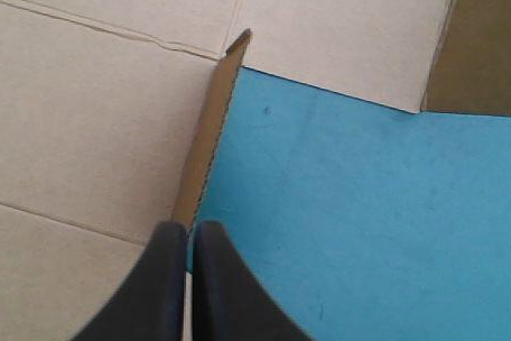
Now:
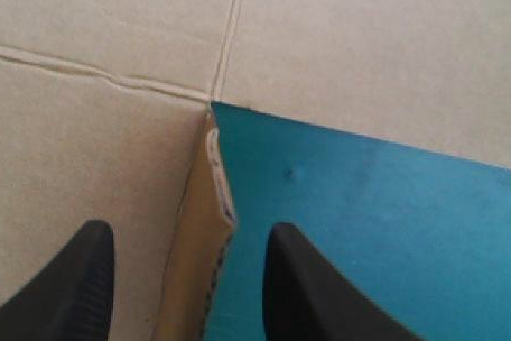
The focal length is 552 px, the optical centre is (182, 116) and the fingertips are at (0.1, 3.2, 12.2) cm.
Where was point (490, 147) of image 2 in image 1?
[385, 95]
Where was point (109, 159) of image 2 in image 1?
[152, 95]
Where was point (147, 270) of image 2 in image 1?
[171, 171]
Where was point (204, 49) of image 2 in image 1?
[218, 28]
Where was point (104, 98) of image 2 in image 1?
[153, 55]
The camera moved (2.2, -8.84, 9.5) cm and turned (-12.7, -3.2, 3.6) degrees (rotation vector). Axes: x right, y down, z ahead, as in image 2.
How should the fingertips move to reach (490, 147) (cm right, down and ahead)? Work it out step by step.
In image 1: (385, 95)
Lens distortion: small
Corrected for the turn = (385, 95) rotated by (12.7, 3.2, -3.6) degrees = (423, -47)
Disparity in y = -47 - 147 = -194 px
Pixels from centre = -47 - 116 = -163 px
Depth = (focal length * move down - pixels from centre * move ahead) / disparity = (552 * (-8.84) - (-163) * 9.5) / (-194) = (-4879.68 - (-1548.5)) / (-194) = -3331.18 / (-194) = 17.2 cm
Right of the camera = (x - centre x) * depth / focal length = (490 - 182) * 17.2 / 552 = 9.6 cm
Down from the camera = (y - centre y) * depth / focal length = (147 - 116) * 17.2 / 552 = 1.0 cm
Offset = (right, down, depth) - fingertips = (9.6, 1.0, 17.2) - (0.1, 3.2, 12.2) = (9.5, -2.2, 5.0) cm
Is that point where the fingertips would close? no
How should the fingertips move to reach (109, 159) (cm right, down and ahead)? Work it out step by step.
In image 1: (152, 95)
Lens distortion: small
Corrected for the turn = (152, 95) rotated by (12.7, 3.2, -3.6) degrees = (177, -29)
Disparity in y = -29 - 159 = -188 px
Pixels from centre = -29 - 116 = -145 px
Depth = (focal length * move down - pixels from centre * move ahead) / disparity = (552 * (-8.84) - (-145) * 9.5) / (-188) = (-4879.68 - (-1377.5)) / (-188) = -3502.18 / (-188) = 18.6 cm
Right of the camera = (x - centre x) * depth / focal length = (109 - 182) * 18.6 / 552 = -2.5 cm
Down from the camera = (y - centre y) * depth / focal length = (159 - 116) * 18.6 / 552 = 1.4 cm
Offset = (right, down, depth) - fingertips = (-2.5, 1.4, 18.6) - (0.1, 3.2, 12.2) = (-2.6, -1.8, 6.4) cm
Is that point where the fingertips would close? no
